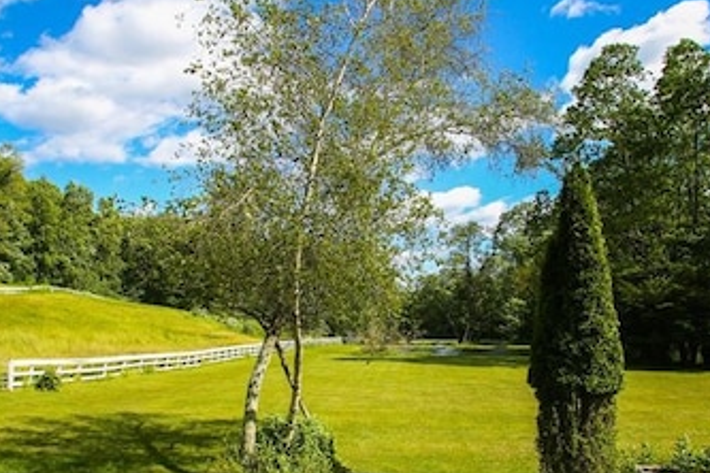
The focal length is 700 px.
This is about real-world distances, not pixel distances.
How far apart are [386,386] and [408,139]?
16483 mm

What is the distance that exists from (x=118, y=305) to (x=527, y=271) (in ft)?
134

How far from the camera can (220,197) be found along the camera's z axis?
37.9 feet

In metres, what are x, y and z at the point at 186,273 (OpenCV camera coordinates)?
(-2.88, 0.65, 11.84)

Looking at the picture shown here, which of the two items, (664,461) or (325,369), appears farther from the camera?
(325,369)

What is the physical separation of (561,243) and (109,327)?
52.5 m

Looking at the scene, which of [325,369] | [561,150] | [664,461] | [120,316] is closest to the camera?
[664,461]

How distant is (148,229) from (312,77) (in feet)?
12.4

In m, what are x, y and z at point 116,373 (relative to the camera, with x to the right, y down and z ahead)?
(-10.32, 5.95, 29.51)

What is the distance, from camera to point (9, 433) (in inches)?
593

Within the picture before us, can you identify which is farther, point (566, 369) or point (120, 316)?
point (120, 316)

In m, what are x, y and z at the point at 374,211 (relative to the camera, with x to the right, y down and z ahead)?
(0.31, -0.38, 11.77)

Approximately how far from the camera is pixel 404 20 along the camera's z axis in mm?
12635

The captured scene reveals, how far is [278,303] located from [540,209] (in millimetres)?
39433

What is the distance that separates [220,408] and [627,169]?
30.4m

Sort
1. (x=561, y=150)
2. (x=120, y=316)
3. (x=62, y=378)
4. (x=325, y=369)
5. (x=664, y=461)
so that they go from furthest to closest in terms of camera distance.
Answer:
(x=120, y=316) → (x=561, y=150) → (x=325, y=369) → (x=62, y=378) → (x=664, y=461)

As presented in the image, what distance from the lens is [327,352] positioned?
184 feet

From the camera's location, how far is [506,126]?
1286 centimetres

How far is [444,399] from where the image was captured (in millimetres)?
22696

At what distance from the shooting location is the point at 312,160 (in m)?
11.8

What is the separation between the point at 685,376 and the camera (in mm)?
32052

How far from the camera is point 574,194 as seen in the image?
10299 millimetres
